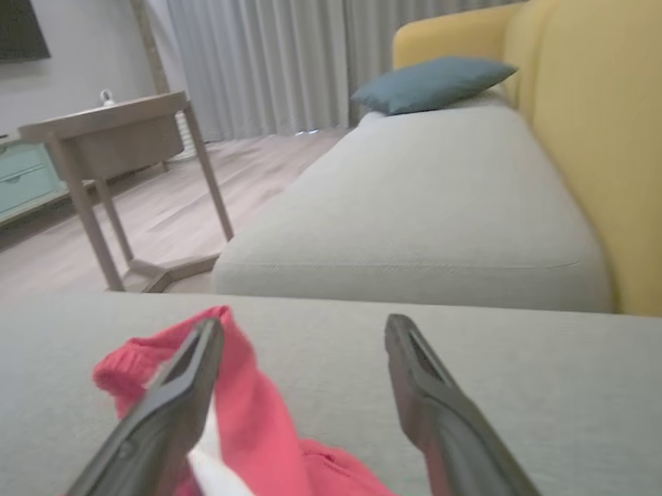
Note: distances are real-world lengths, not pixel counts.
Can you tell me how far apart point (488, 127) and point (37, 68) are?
109.52 inches

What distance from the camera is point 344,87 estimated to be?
361.2 cm

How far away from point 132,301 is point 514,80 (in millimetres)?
1666

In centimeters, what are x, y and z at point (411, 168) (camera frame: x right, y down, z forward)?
(15.5, -15.3, 82.8)

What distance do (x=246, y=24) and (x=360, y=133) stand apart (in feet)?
9.595

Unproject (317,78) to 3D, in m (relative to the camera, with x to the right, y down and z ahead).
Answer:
(-0.122, -1.453, 3.653)

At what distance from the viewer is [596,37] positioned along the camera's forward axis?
71.6 centimetres

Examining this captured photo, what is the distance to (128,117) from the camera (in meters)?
0.986

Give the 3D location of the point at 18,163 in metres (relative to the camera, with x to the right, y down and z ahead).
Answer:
(-1.652, -0.453, 2.042)

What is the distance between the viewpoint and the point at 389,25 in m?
3.375

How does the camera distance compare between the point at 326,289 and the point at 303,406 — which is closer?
the point at 303,406

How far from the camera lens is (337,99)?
3683 mm

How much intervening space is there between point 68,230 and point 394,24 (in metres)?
2.801

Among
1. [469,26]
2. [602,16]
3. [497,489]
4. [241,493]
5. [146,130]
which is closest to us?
[497,489]

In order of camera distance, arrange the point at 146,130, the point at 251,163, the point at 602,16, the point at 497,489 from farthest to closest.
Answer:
the point at 251,163 → the point at 146,130 → the point at 602,16 → the point at 497,489

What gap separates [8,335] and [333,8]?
3.599 m

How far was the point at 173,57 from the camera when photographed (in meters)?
3.767

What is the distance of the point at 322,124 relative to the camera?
3797 mm

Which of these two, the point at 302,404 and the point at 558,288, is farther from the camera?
the point at 558,288

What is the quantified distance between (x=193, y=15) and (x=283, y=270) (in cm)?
392.7

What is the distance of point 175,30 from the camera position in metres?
3.790

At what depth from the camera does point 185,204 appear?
88.09 inches

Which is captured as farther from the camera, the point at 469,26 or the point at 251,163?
the point at 251,163
